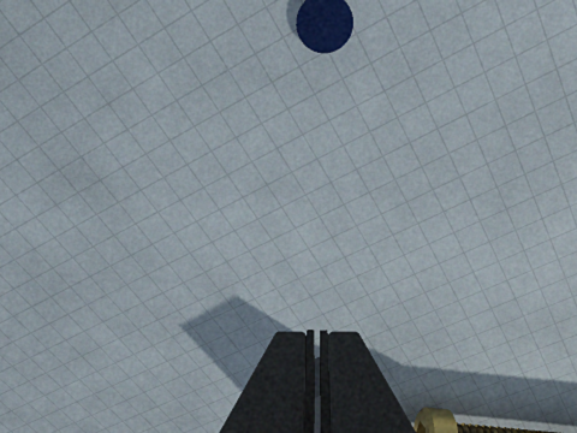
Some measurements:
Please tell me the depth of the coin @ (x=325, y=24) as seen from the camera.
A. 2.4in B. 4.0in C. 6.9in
C
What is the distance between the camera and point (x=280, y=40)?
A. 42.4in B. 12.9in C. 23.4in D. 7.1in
D
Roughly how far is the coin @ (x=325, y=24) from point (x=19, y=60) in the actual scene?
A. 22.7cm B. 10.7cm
B
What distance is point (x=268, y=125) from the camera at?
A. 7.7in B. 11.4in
A
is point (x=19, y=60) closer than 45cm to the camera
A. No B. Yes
B
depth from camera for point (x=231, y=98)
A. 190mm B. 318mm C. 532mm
A
